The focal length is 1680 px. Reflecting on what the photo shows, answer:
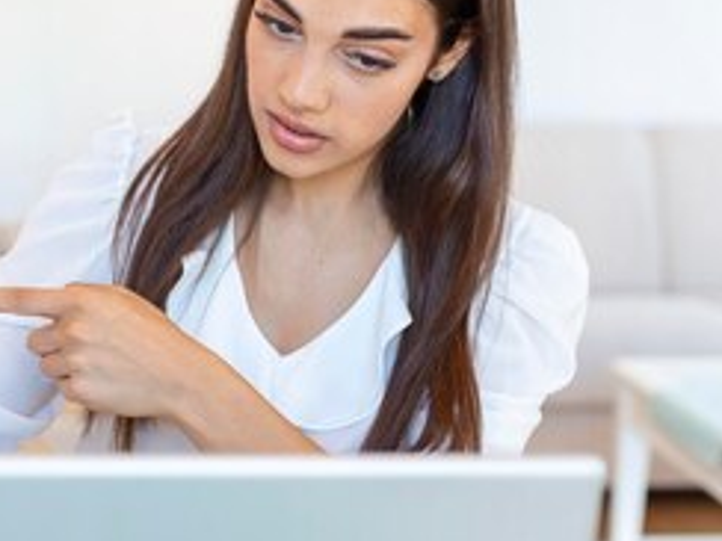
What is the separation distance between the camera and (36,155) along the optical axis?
4070 millimetres

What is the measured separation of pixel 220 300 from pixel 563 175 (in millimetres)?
2721

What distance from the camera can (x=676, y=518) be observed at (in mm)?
3586

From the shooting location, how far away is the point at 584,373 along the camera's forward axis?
11.4 feet

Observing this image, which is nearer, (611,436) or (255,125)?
(255,125)

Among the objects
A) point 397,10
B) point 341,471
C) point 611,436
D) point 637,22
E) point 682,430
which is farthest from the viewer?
point 637,22

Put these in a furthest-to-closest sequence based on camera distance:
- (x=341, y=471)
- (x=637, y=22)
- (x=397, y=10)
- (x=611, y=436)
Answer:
1. (x=637, y=22)
2. (x=611, y=436)
3. (x=397, y=10)
4. (x=341, y=471)

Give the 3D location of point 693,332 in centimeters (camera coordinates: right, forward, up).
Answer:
(68, 353, -13)

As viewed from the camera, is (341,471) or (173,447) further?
(173,447)

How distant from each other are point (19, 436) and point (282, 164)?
295 millimetres

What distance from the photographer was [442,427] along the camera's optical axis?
51.3 inches

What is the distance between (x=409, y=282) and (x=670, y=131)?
9.65ft

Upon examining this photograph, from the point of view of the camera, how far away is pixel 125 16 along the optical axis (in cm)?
406

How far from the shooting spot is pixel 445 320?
1323mm

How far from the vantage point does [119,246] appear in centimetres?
140

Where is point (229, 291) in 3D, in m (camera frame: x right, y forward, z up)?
(-0.11, 1.39, -0.02)

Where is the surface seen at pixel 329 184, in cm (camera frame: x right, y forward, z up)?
(-3, 143, 7)

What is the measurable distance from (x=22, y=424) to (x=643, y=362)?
201cm

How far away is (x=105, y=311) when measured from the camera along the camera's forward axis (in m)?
1.12

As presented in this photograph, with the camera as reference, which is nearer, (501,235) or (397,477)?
(397,477)

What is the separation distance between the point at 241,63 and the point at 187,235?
149 mm

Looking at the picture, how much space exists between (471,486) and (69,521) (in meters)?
0.14

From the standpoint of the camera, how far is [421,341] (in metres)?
1.33
